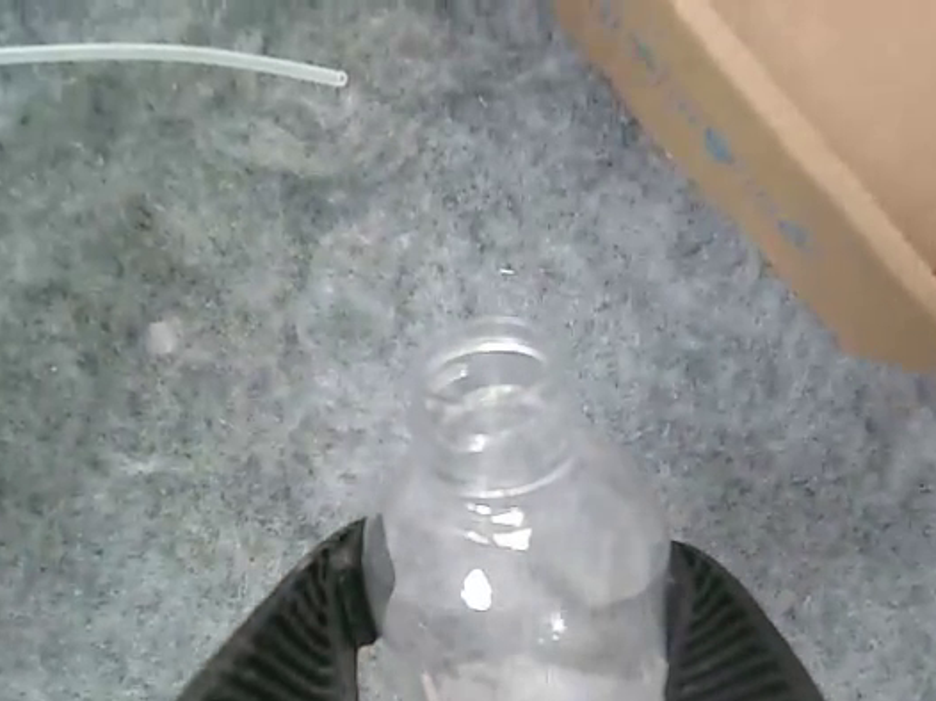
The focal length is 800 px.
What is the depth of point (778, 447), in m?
0.200
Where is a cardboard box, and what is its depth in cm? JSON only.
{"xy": [906, 150], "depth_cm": 19.0}
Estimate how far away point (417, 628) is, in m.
0.122
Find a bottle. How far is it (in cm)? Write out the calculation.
Location: (518, 547)
Opposite edges: (369, 586), (664, 586)
Size in the image = 664 - 369 = 295 px
Physical size: about 4.5 cm
Depth = focal length * physical size / size in the image = 800 * 4.5 / 295 = 12.2 cm
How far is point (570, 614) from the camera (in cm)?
12.2
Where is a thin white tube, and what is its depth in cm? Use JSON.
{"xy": [266, 63], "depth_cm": 17.9}
